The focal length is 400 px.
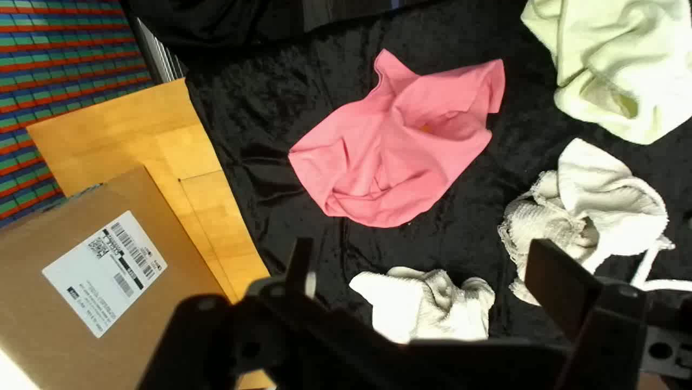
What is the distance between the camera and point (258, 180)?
0.61 m

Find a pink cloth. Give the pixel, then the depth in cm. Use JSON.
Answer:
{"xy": [394, 146], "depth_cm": 50.3}

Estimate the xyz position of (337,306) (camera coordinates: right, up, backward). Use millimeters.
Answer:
(-19, -188, -685)

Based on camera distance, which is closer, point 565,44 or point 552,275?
point 552,275

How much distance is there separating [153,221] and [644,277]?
2.380ft

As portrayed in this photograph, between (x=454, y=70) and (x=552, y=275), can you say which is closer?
(x=552, y=275)

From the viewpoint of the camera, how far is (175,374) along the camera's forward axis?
8.2cm

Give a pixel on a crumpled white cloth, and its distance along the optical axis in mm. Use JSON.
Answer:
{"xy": [427, 305], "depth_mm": 589}

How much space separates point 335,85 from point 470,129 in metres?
0.19

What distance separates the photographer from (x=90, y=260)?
19.15 inches

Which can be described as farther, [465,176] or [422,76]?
[465,176]

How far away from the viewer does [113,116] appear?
1.983 ft

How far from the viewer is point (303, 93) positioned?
546 millimetres

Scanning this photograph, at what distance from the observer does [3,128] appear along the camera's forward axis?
63.2 cm

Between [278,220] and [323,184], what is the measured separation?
12.0 cm

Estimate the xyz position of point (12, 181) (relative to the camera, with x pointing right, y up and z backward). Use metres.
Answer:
(-0.523, 0.024, -0.618)

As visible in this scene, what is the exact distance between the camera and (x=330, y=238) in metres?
0.63

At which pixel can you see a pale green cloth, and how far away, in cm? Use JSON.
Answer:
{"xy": [627, 65], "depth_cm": 40.6}

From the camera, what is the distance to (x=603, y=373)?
76 mm

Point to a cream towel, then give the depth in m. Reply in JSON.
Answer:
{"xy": [611, 206], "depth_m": 0.481}

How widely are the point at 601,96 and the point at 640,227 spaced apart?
0.16m
